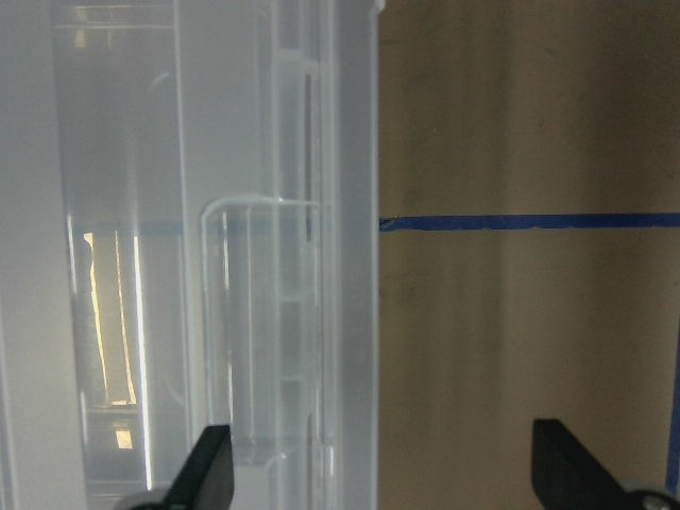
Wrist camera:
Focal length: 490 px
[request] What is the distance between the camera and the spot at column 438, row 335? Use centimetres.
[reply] 35.2 centimetres
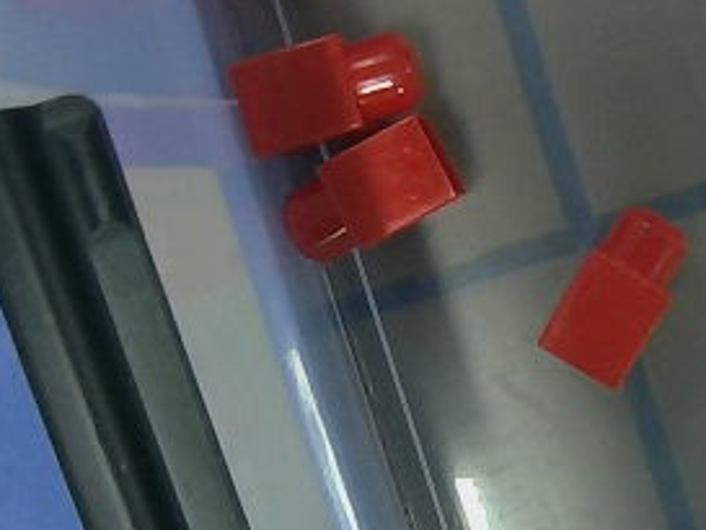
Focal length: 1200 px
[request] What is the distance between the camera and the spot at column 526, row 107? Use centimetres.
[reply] 42.1 centimetres
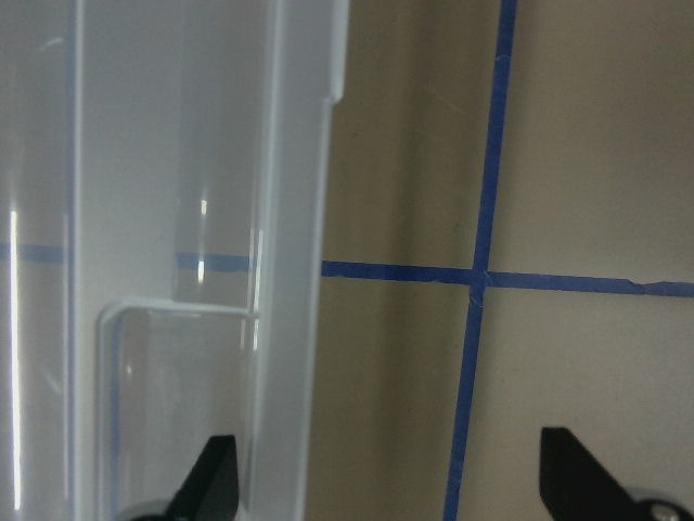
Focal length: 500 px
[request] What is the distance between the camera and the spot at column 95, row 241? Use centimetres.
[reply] 29.9 centimetres
